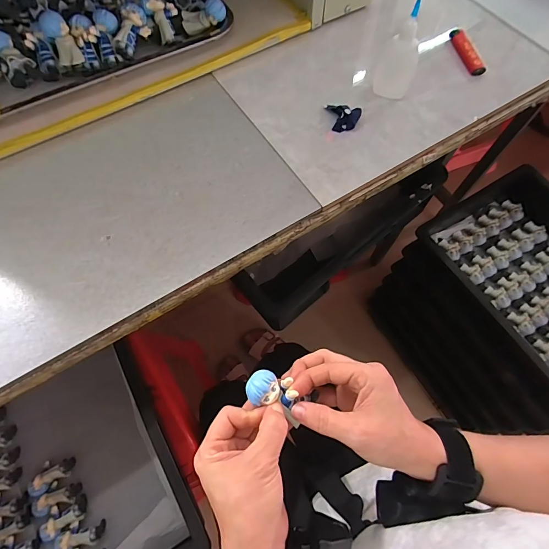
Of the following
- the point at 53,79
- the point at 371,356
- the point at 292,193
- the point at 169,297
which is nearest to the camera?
the point at 169,297

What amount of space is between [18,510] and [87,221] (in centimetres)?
44.0

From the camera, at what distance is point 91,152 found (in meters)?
0.402

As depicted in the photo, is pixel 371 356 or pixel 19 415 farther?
pixel 371 356

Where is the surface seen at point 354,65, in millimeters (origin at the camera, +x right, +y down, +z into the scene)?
(106, -278, 458)

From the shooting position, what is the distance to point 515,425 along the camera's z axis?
2.326 ft

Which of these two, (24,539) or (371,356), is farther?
(371,356)

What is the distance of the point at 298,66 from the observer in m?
0.461

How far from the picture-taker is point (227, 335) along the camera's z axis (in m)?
1.055

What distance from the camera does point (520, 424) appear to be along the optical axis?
2.276 feet

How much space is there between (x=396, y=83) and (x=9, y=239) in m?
0.477

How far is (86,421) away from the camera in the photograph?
0.554 metres

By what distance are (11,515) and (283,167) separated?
603 millimetres

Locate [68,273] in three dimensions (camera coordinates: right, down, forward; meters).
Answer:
(-0.206, -0.001, 0.344)

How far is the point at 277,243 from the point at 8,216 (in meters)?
0.291

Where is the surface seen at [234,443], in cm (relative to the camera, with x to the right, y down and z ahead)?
(-3.2, 13.4, 27.3)

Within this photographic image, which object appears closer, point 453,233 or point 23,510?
point 23,510

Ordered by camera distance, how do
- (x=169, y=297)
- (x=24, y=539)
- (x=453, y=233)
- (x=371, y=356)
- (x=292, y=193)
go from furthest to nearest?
(x=371, y=356) → (x=453, y=233) → (x=24, y=539) → (x=292, y=193) → (x=169, y=297)

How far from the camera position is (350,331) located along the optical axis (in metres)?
1.048

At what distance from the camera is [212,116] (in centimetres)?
42.7

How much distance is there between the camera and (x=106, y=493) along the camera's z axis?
517 mm

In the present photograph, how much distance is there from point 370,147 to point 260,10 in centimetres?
25.7

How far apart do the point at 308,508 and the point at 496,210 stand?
2.309ft
